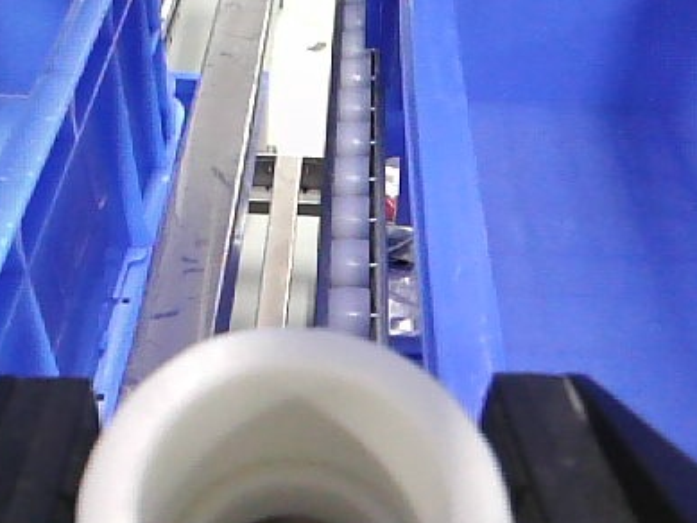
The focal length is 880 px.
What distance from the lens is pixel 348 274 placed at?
1.542 feet

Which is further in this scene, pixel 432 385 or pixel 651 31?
pixel 651 31

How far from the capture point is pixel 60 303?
34.4 cm

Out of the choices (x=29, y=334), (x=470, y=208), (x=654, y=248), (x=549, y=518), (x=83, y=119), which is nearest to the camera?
(x=549, y=518)

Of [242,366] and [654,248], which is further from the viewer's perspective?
[654,248]

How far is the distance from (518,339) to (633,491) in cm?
34.6

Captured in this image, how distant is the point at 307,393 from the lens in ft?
0.340

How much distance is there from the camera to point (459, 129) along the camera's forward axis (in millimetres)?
275

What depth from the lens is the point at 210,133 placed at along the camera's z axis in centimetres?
49.9

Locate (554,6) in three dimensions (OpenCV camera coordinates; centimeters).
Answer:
(11.4, -14.1, 49.2)

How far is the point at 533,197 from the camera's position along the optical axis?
495 mm

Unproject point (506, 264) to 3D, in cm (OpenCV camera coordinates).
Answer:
(8.0, 0.1, 46.3)

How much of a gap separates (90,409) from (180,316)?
29.9 cm

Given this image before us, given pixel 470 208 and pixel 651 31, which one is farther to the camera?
pixel 651 31

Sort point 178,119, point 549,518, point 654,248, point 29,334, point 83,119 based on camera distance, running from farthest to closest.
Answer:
point 178,119 > point 654,248 > point 83,119 > point 29,334 > point 549,518

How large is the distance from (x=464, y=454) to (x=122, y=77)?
0.358 meters

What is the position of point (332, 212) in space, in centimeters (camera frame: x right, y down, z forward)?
(-0.9, -2.8, 50.6)

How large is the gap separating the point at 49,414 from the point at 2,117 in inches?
18.90

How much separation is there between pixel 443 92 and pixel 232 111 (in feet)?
0.823

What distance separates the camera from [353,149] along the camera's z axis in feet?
1.770

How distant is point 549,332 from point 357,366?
34.7 centimetres

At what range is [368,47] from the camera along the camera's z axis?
23.50 inches

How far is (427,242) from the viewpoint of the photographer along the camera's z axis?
9.61 inches
